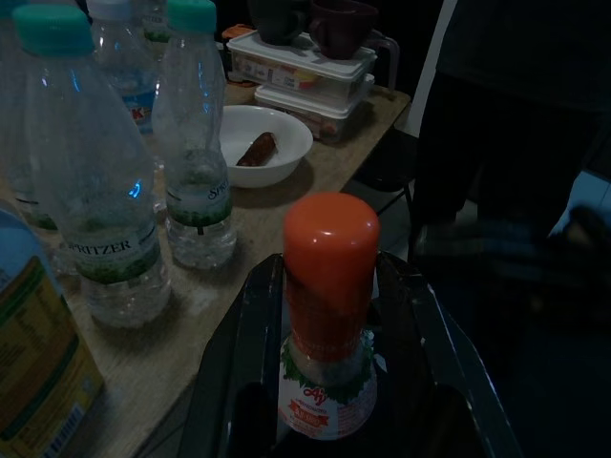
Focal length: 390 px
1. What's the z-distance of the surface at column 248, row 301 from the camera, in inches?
The z-distance from the camera to the surface at column 248, row 301 is 3.2 inches.
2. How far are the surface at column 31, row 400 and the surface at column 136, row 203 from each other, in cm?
Between the surface at column 31, row 400 and the surface at column 136, row 203, the distance is 11.6 centimeters.
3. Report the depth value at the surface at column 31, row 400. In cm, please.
The surface at column 31, row 400 has a depth from the camera of 19.0 centimeters.
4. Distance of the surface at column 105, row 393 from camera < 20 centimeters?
No
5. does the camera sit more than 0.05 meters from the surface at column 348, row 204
Yes
